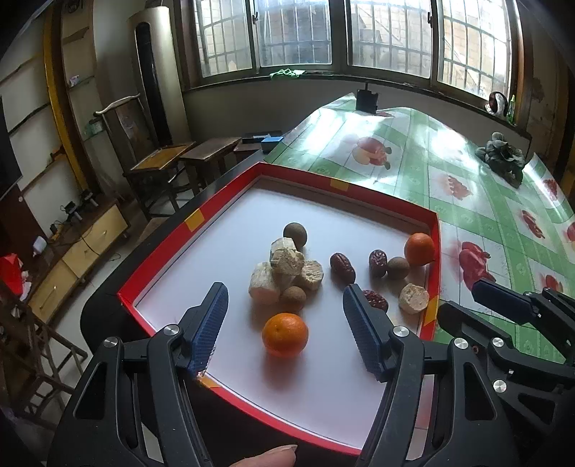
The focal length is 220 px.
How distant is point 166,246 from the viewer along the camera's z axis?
8.45 inches

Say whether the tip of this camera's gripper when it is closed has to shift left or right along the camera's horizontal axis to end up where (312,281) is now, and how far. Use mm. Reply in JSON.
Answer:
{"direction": "right", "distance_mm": 23}

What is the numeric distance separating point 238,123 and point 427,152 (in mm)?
1529

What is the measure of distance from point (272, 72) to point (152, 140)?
1067mm

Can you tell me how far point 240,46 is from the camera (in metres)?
1.343

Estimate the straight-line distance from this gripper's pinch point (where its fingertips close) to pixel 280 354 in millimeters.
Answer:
49

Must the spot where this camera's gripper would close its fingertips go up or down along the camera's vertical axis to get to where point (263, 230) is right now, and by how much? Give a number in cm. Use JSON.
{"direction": "up", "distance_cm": 3.9}

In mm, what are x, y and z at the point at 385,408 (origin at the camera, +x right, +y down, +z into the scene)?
(26, 45, 40)

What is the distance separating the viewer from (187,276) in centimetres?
21.3

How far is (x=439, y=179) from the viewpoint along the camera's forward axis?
33.7cm

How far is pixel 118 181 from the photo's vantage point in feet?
4.744

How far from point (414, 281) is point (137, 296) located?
28.5cm

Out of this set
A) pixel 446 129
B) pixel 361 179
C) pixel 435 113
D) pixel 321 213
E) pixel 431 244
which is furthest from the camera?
pixel 435 113

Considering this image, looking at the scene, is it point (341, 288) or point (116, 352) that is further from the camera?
point (341, 288)

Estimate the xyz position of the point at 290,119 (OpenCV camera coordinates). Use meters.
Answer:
(0.042, -0.811, 1.410)

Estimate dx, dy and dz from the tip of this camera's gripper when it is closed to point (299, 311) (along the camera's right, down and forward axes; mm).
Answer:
(13, 30, 49)

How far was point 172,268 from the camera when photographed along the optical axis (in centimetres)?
22.0

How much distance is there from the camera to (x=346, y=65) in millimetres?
1112

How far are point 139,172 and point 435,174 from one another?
153.6 cm

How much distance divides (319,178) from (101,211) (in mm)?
1597

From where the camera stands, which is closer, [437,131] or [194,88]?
[437,131]

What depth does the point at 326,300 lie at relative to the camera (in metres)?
0.186

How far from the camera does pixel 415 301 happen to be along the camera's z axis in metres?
0.164

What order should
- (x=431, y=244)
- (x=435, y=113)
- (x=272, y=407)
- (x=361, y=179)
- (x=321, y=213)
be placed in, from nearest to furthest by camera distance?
(x=272, y=407) → (x=431, y=244) → (x=321, y=213) → (x=361, y=179) → (x=435, y=113)

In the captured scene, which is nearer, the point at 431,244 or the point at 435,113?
the point at 431,244

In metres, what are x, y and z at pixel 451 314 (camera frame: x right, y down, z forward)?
(0.097, 0.046, 0.095)

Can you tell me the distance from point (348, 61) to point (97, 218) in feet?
6.538
